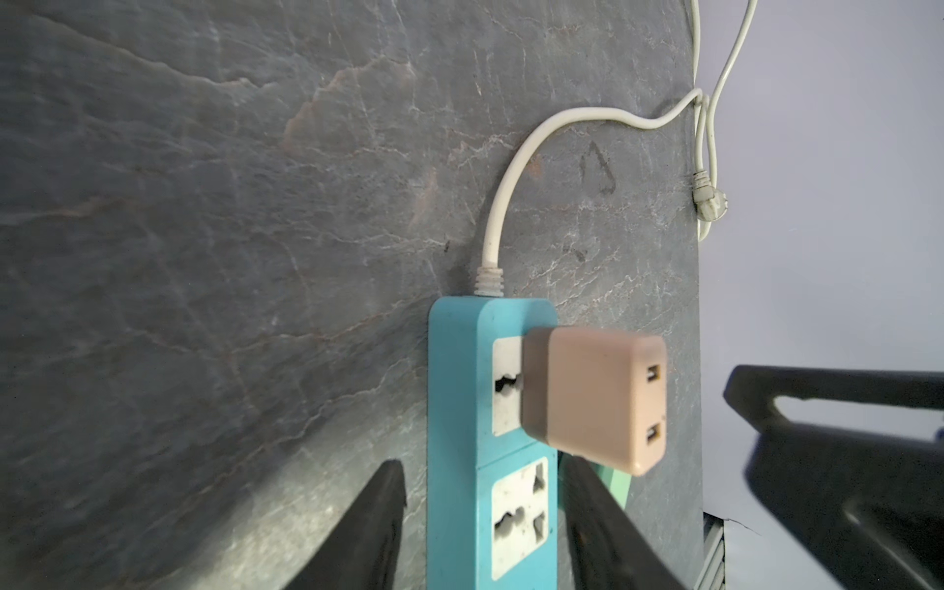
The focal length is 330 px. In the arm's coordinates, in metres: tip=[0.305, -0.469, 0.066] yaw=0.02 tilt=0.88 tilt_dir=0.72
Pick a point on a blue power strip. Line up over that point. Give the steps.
Blue power strip: pixel (470, 457)
Where the gripper would land: (391, 436)
Error right in the picture ≈ 0.016 m
Error up in the picture ≈ -0.004 m
Picture right, in the arm's axes = (cos(yaw), sin(yaw)) = (cos(0.02), sin(0.02)) = (1.000, 0.020)
Picture up, in the arm's axes = (-sin(yaw), cos(yaw)) = (-0.020, 1.000)
Move = error right · picture right + error up · picture up = 0.016 · (1.000, 0.020) + (-0.004) · (-0.020, 1.000) = (0.016, -0.004) m
Goal = tip + move = (0.305, -0.469) + (0.016, -0.004) = (0.321, -0.473) m
Distance to move = √(0.016² + (-0.004)²) = 0.016 m
Lined up to begin with (within 0.02 m)? 0.016 < 0.02, so yes
